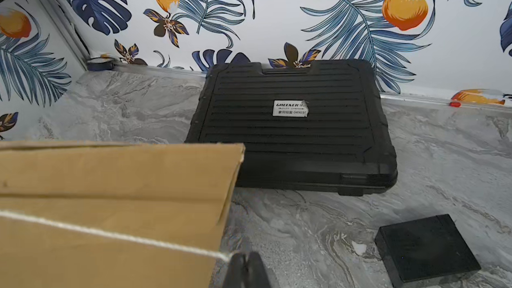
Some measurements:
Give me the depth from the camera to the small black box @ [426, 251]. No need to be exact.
Estimated at 37 cm.
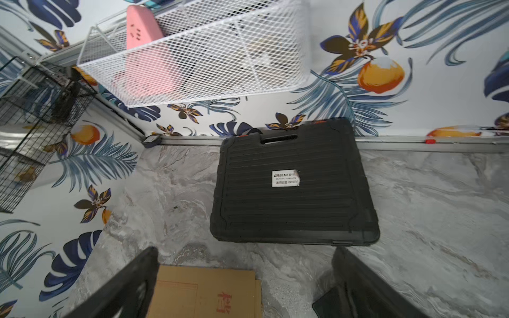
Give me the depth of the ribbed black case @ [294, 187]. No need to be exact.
Estimated at 43 cm.
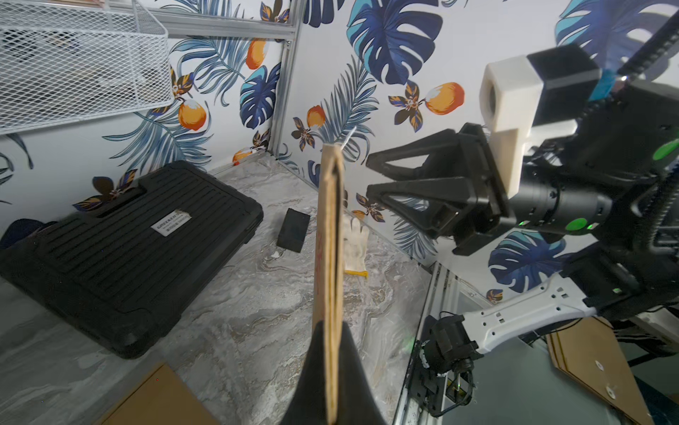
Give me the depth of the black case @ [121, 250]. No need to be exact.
Estimated at 43 cm.
